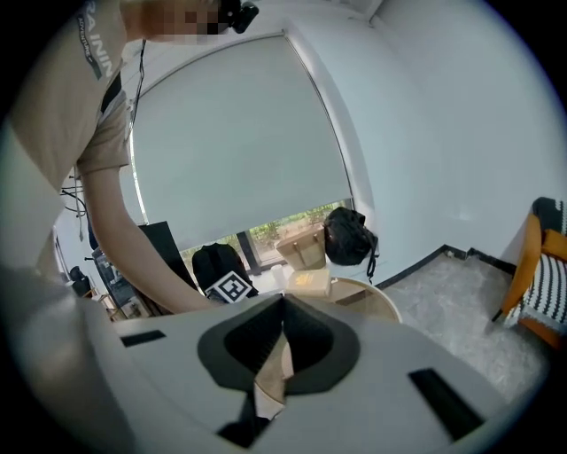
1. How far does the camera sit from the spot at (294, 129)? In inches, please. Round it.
32 inches
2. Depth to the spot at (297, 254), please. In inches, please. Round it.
33 inches
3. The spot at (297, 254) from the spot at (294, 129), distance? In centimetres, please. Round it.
85 centimetres
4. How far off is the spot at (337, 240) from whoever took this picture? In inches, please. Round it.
29 inches
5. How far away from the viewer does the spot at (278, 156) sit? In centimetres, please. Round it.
85 centimetres
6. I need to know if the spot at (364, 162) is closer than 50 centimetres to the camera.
nope
